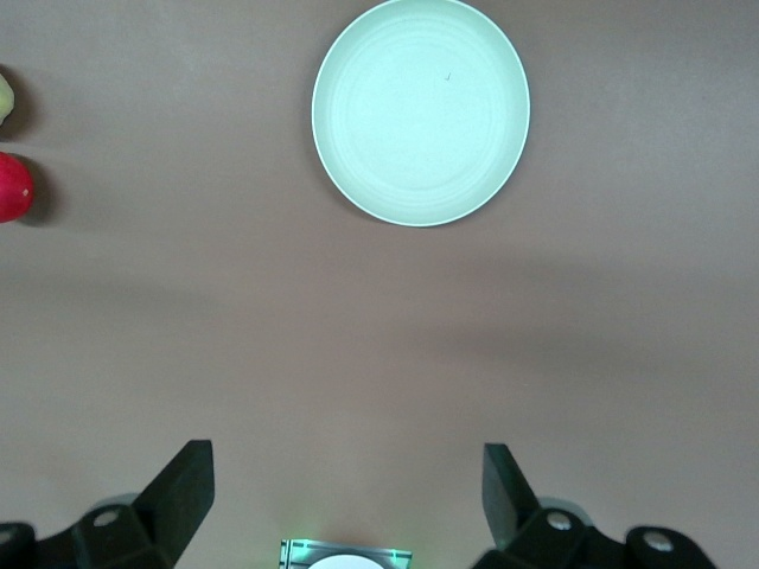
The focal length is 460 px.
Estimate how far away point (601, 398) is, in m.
0.602
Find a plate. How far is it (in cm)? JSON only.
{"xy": [420, 106], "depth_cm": 48.7}
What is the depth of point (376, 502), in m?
0.653
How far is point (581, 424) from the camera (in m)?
0.614
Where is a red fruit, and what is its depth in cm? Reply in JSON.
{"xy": [17, 186], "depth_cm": 47.6}
